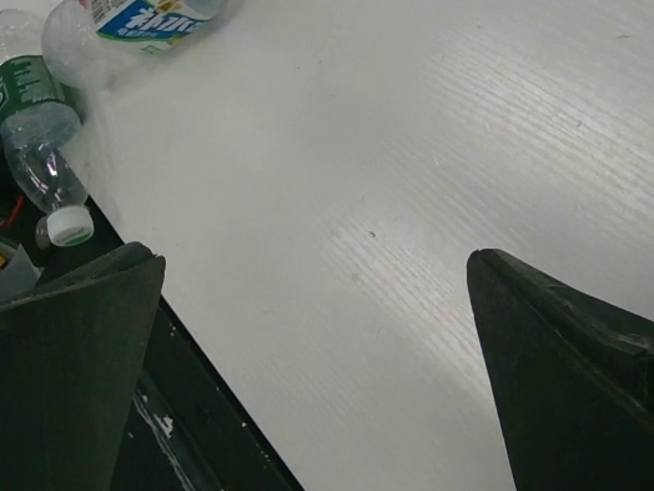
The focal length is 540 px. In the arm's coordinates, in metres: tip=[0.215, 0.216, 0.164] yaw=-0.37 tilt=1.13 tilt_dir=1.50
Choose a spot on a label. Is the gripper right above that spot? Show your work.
Label: pixel (23, 85)
Going straight down, the gripper lands at: (476, 267)
Offset right in the image ~ -0.354 m
Offset up in the image ~ 0.149 m
Image right, in the arm's axes = (cos(yaw), sin(yaw)) = (cos(-0.37), sin(-0.37)) = (0.932, -0.362)
Image up, in the arm's axes = (-sin(yaw), cos(yaw)) = (0.362, 0.932)
Move = offset right * image right + offset up * image up = -0.354 * (0.932, -0.362) + 0.149 * (0.362, 0.932) = (-0.276, 0.267) m
Goal = tip + move = (0.215, 0.216) + (-0.276, 0.267) = (-0.061, 0.483) m
Distance to move = sqrt((-0.276)**2 + 0.267**2) = 0.384 m
Lined up (within 0.02 m)? 0.384 >= 0.02, so no
